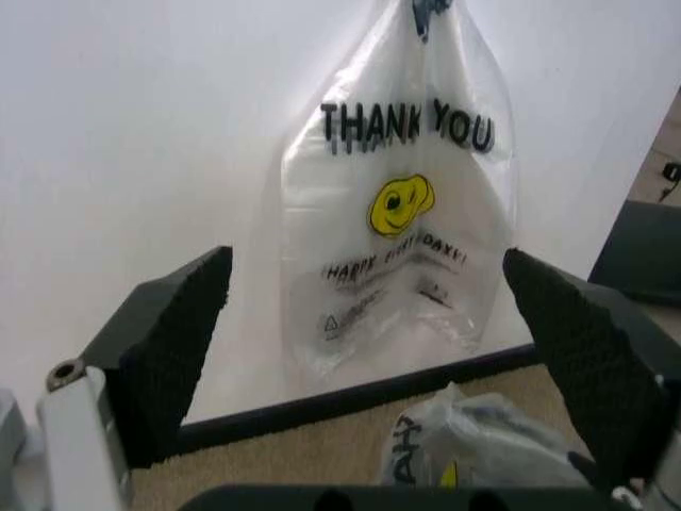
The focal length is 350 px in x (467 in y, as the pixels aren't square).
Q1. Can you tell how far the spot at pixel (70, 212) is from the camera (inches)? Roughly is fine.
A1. 15 inches

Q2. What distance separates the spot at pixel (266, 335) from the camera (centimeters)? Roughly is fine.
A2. 53 centimeters

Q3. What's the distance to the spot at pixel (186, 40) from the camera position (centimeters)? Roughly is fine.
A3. 34 centimeters

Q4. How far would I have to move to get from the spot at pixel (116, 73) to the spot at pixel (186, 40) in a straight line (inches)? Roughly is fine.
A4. 3 inches

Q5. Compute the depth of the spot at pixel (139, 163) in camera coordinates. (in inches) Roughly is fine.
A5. 15 inches

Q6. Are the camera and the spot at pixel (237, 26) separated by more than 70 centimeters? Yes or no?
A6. no

